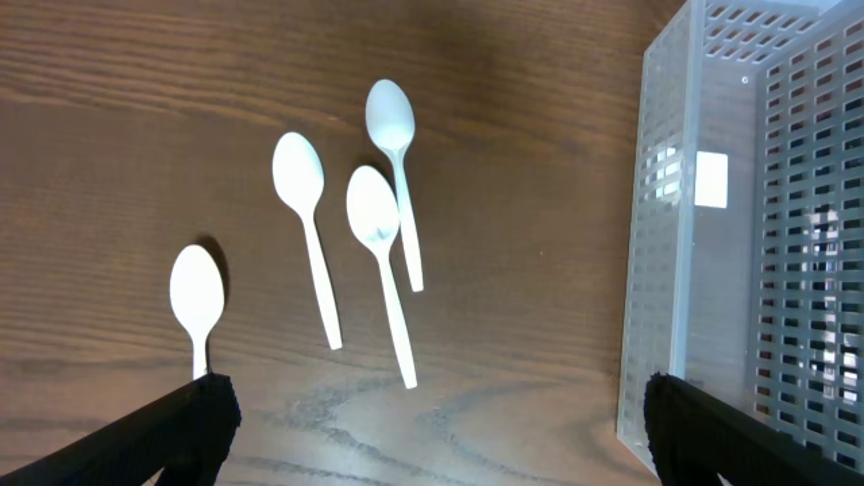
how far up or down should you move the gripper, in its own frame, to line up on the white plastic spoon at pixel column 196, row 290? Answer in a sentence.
The gripper should go 0.100 m down.
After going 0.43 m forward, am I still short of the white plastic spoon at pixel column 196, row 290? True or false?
false
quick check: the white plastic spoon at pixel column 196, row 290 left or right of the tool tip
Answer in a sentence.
I'd say left.
